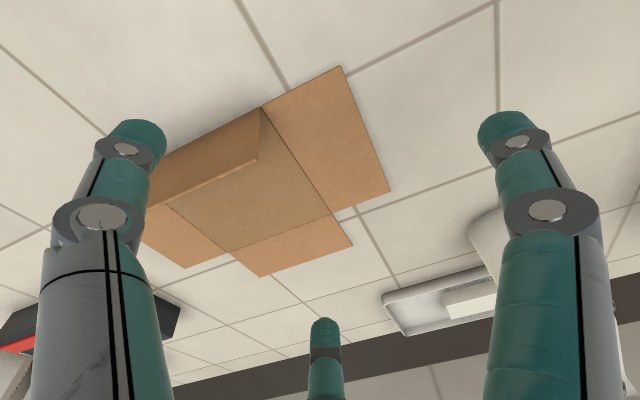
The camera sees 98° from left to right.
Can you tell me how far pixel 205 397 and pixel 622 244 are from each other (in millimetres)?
1770

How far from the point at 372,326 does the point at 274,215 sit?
0.361 meters

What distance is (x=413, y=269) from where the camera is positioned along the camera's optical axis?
16.04 inches

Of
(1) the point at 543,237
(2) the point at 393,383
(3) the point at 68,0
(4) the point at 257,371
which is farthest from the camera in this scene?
(4) the point at 257,371

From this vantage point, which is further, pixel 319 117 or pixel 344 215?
pixel 344 215

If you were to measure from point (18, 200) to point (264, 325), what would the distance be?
14.75 inches

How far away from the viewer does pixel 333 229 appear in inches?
12.87

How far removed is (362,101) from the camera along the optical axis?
0.224 m

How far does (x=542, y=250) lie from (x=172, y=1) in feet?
0.724

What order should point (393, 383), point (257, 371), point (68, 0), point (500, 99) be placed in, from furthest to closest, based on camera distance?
point (257, 371) > point (393, 383) > point (500, 99) > point (68, 0)

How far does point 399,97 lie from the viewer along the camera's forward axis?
224mm

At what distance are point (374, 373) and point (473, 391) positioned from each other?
2.593 feet

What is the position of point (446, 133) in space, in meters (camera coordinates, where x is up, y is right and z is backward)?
(0.060, 0.113, -0.251)

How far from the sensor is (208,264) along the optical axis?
36.1 cm

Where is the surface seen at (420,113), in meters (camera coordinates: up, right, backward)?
(0.073, 0.084, -0.236)

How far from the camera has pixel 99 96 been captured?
0.678 ft

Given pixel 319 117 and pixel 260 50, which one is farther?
pixel 319 117

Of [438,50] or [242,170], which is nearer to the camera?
[438,50]

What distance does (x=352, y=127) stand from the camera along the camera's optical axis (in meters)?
0.237

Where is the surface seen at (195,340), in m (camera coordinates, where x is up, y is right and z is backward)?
(-0.263, -0.233, -0.524)

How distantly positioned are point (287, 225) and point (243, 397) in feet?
4.791

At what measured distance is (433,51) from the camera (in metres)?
0.202

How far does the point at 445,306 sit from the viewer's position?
0.474 meters
